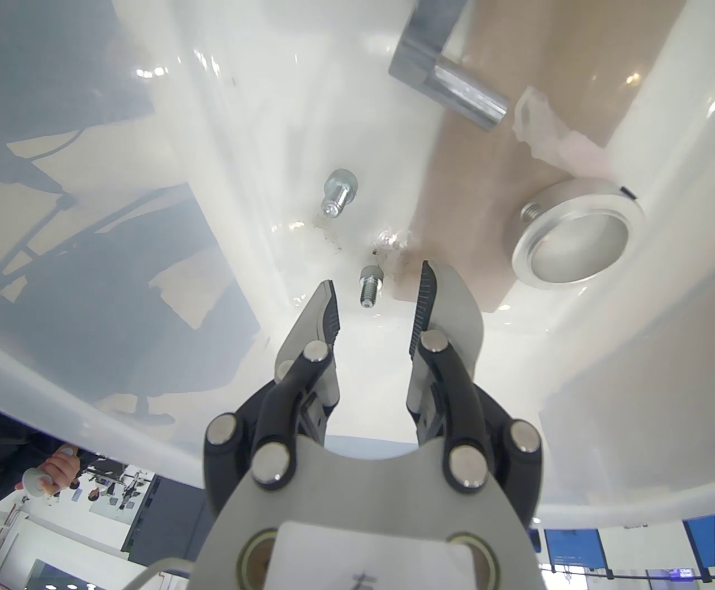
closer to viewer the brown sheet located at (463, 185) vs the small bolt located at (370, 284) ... the brown sheet
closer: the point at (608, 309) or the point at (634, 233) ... the point at (634, 233)
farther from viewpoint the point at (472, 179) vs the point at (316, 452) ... the point at (472, 179)
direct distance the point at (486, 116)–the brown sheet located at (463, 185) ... 3.0 cm
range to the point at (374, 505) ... 5.2 cm
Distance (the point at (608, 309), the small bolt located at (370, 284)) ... 13.5 cm
